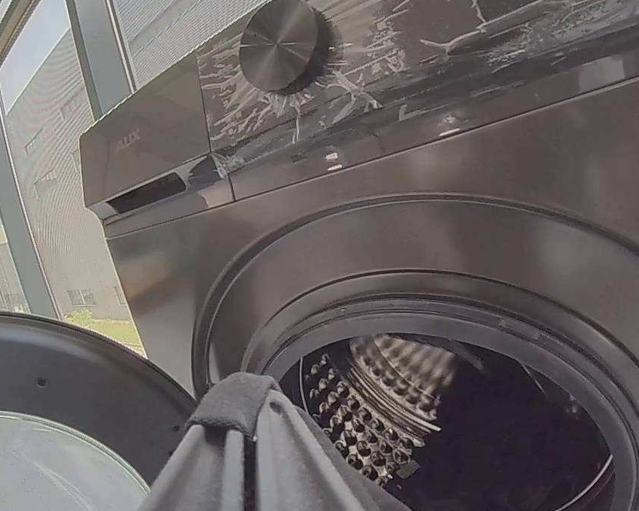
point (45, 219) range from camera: 6 ft
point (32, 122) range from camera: 5 ft
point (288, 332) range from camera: 1 ft
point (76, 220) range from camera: 5 ft
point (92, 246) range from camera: 5 ft
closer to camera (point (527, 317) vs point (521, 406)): point (527, 317)
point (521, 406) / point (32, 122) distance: 7 ft
